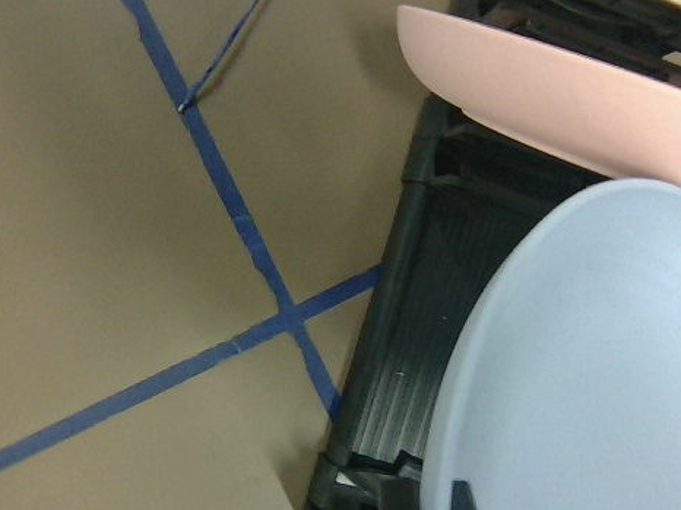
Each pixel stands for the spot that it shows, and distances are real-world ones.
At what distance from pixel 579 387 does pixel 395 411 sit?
151mm

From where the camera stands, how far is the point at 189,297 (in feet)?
1.14

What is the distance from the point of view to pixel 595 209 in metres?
0.19

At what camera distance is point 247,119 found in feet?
1.14

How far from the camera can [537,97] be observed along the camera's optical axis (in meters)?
0.22

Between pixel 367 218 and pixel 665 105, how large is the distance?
18.6 cm

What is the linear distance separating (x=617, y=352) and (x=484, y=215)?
5.65 inches

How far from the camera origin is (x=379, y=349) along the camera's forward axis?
33.6 centimetres

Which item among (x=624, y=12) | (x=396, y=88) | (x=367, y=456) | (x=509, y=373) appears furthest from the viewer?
(x=396, y=88)

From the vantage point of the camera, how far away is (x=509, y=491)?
18.4cm

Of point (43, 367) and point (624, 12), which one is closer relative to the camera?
point (624, 12)

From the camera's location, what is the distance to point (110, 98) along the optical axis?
339 mm

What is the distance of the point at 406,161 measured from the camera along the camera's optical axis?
35.4 cm

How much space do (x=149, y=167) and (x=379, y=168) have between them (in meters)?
0.12

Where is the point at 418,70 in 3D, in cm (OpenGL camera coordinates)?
(2.9, 6.8, -25.2)

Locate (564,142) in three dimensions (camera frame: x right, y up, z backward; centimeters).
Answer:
(7.6, 3.8, -22.9)

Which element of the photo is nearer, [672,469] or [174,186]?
[672,469]

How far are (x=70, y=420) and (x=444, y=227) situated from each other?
0.21 meters

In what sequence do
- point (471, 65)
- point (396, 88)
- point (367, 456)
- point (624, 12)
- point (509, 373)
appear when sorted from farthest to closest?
point (396, 88), point (367, 456), point (624, 12), point (471, 65), point (509, 373)

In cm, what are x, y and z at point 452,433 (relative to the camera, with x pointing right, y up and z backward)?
(2.5, -3.9, -14.7)

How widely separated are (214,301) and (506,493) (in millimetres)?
204

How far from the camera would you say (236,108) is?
0.35 meters
